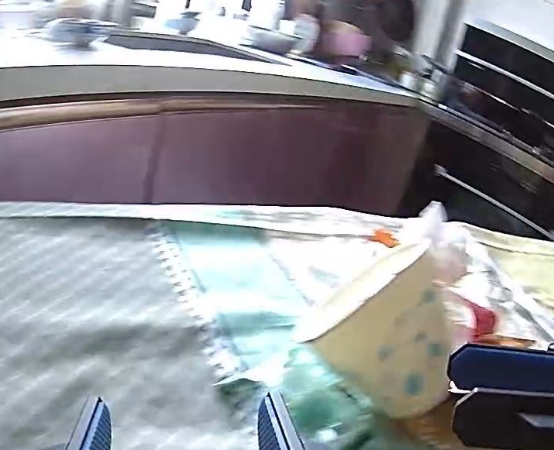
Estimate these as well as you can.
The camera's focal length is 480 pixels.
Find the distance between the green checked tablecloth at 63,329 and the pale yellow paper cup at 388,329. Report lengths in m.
0.177 meters
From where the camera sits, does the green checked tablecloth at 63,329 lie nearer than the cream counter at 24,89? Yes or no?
Yes
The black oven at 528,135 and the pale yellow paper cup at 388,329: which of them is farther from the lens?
The black oven
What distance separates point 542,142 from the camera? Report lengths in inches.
67.6 inches
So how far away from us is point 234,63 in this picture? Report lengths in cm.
90.0 centimeters
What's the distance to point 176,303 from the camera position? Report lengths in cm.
29.9 centimeters
